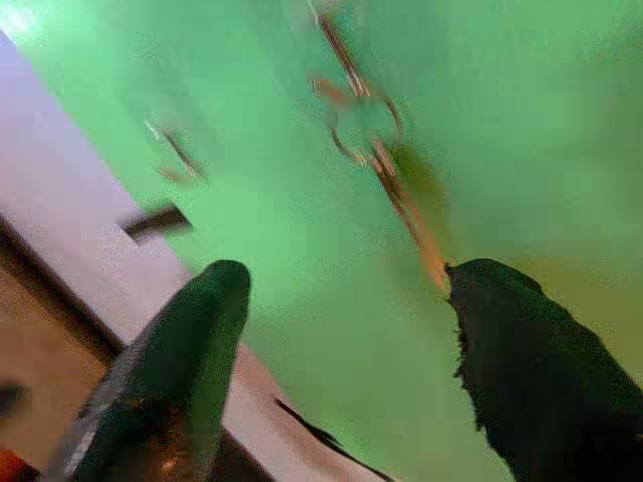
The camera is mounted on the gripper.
[request] Of pixel column 206, row 312 and pixel column 331, row 286, which sits deeper in the scene?
[reply] pixel column 331, row 286
[request] Tell me the distance from the viewpoint to pixel column 530, row 93.
[reply] roughly 8.7 centimetres
[request] Along the viewing direction, how far away is pixel column 47, row 55?
[reply] roughly 20.0 centimetres
